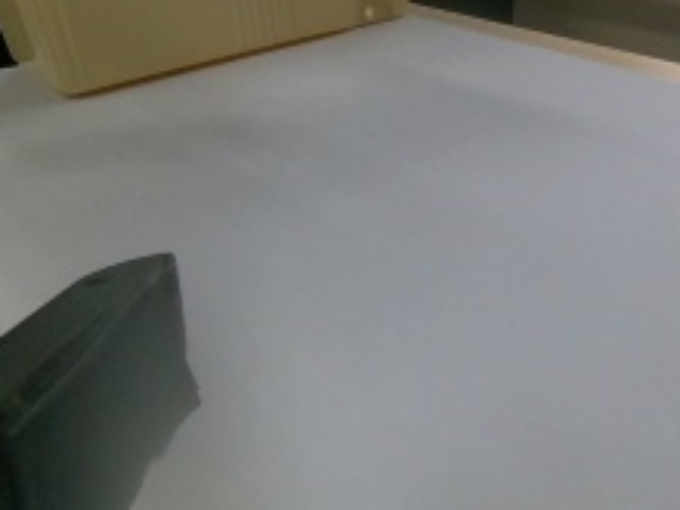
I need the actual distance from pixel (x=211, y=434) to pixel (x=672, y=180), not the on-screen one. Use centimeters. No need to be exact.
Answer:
25cm
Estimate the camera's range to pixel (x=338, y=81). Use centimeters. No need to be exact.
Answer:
50cm
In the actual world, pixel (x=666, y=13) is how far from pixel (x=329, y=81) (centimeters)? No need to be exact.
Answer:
133cm
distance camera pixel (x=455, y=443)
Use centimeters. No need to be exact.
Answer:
21cm
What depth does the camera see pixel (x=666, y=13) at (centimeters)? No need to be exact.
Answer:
148cm
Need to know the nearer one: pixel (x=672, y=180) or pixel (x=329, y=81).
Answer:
pixel (x=672, y=180)
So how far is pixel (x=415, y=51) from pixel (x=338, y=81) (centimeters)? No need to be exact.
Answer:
9cm
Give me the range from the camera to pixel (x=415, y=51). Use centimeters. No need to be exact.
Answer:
55cm
